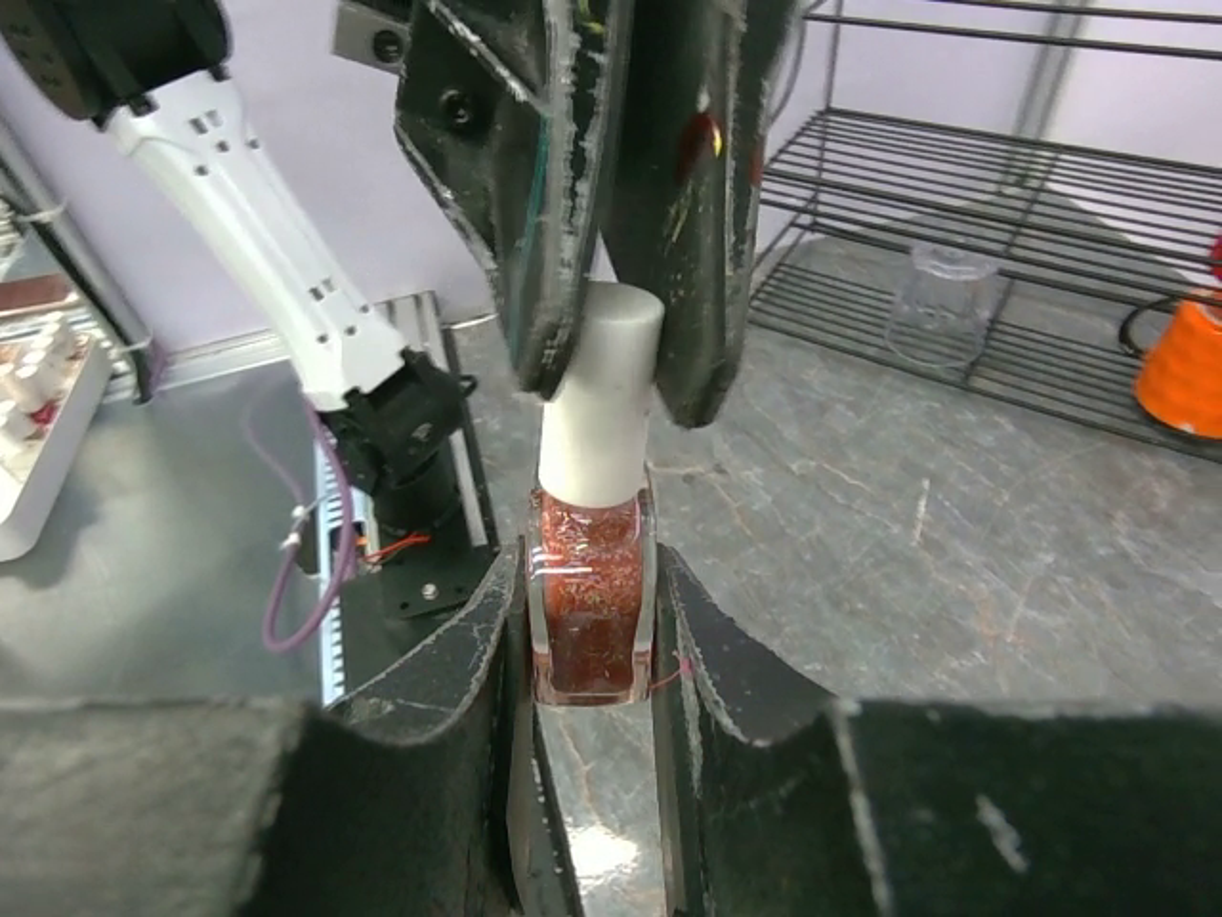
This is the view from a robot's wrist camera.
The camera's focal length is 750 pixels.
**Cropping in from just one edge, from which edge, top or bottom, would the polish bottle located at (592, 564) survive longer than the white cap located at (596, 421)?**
top

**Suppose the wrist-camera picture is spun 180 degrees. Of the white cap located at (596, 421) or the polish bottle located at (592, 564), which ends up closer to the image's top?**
the polish bottle

